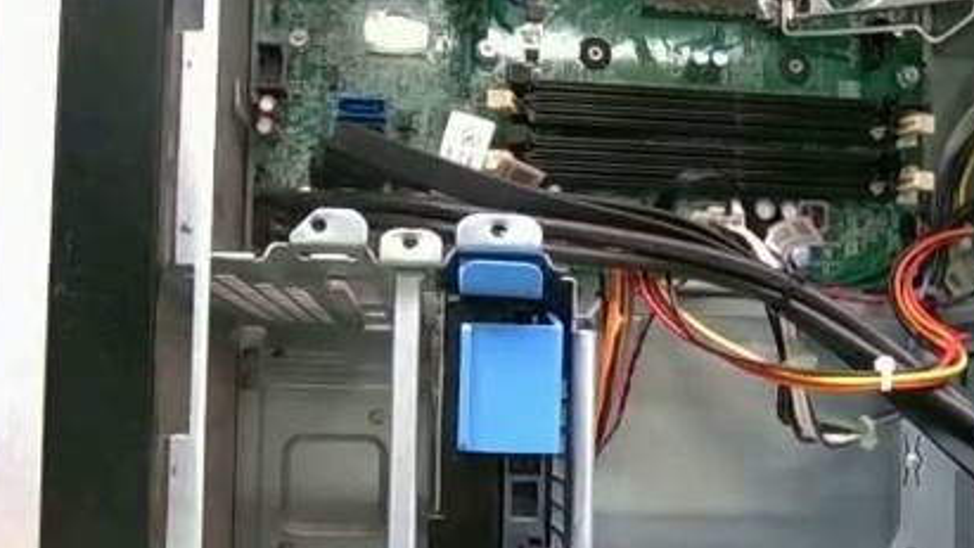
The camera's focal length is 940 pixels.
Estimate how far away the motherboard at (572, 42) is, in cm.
34.1
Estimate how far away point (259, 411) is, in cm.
33.6
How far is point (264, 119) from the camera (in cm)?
31.4
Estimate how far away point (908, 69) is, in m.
0.346
